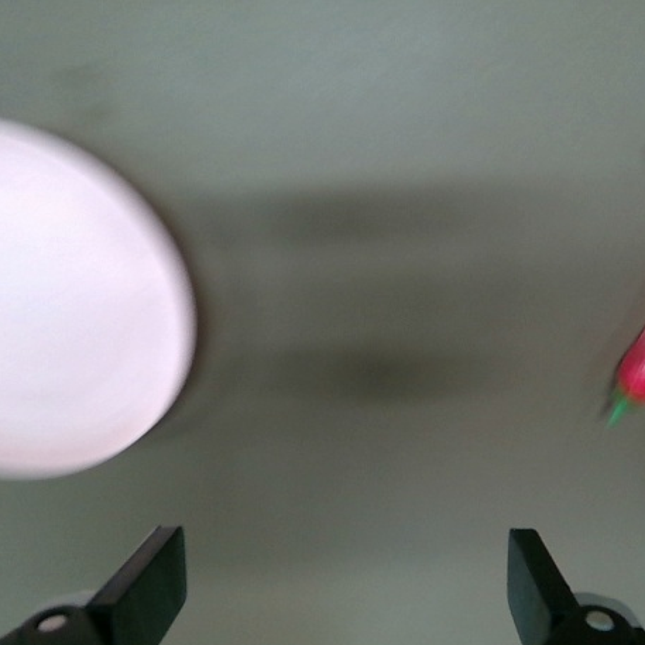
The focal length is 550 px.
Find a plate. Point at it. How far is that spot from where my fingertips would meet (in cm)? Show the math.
Where the fingertips would meet: pixel (348, 540), depth ~ 16.4 cm
Plate: pixel (62, 319), depth ~ 31.5 cm
Ahead = object depth - fingertip depth = 31.5 - 16.4 = 15.1 cm
Right of the fingertips ~ -17.5 cm
Down from the fingertips ~ -7.0 cm
Total distance = sqrt(ahead**2 + right**2 + down**2) = sqrt(15.1**2 + (-17.5)**2 + (-7.0)**2) = 24.2 cm
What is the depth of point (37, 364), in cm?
32.4
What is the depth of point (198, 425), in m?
0.35
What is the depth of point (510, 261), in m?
0.33
